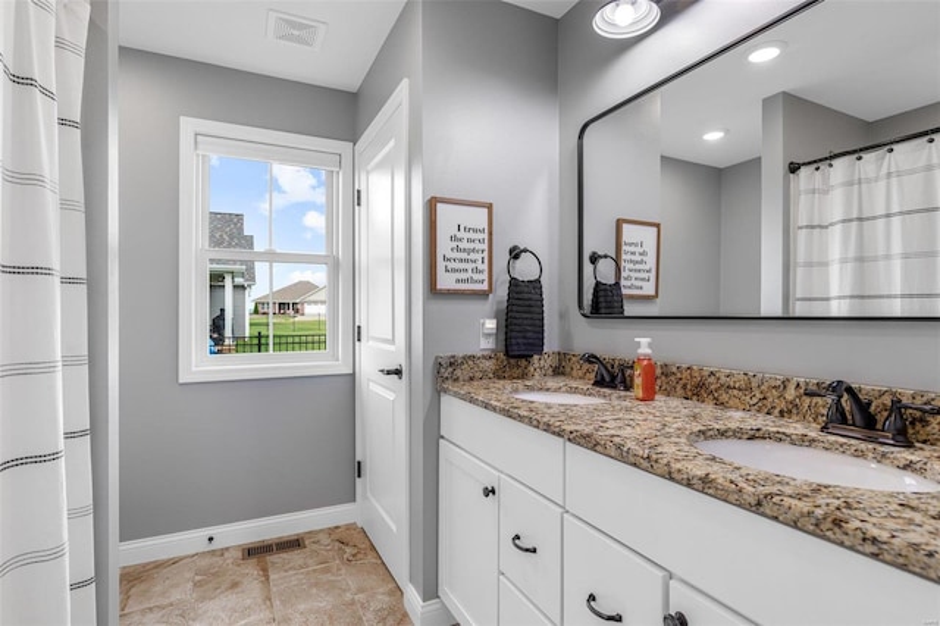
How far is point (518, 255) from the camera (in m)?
1.96
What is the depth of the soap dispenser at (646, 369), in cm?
147.1
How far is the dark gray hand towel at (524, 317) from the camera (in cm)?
187.8
